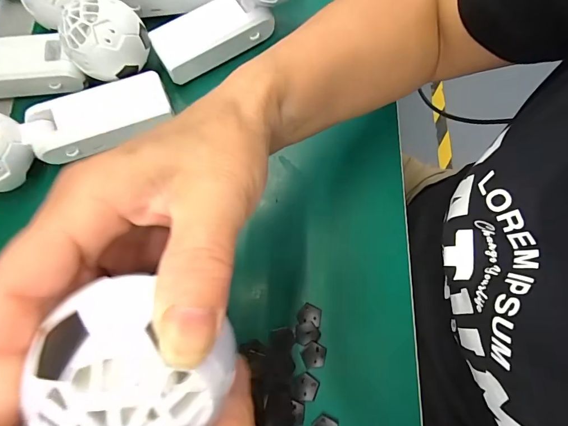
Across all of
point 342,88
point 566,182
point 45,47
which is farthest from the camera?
point 45,47

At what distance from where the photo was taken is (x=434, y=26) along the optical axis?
23.2 centimetres

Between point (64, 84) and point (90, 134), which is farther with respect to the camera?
point (64, 84)

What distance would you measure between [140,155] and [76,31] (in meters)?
0.217

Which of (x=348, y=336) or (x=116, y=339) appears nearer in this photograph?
(x=116, y=339)

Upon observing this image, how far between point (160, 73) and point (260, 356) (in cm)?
25.2

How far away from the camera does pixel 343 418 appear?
10.18 inches

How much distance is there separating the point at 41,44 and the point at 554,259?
404 mm

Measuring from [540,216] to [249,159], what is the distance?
0.152 m

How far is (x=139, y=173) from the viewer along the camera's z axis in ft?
0.416

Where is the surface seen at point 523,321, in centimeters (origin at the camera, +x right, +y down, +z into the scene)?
(11.5, 5.2, 16.5)

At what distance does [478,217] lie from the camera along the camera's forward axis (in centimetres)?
20.6

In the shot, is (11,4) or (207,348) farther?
(11,4)

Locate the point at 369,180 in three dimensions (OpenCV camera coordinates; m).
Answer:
(0.075, -0.028, 0.308)

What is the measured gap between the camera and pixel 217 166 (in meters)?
0.130

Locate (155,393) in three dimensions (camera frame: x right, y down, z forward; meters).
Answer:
(-0.036, 0.051, 0.104)

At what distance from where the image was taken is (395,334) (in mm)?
267

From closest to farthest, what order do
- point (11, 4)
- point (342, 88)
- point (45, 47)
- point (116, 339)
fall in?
point (116, 339) → point (342, 88) → point (45, 47) → point (11, 4)

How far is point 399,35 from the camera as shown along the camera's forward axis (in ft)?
0.724

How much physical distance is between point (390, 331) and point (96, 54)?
0.308 meters

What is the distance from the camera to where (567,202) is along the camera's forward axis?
0.166 metres

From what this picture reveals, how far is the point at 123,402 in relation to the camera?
0.101 meters

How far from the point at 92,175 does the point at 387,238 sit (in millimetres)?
236
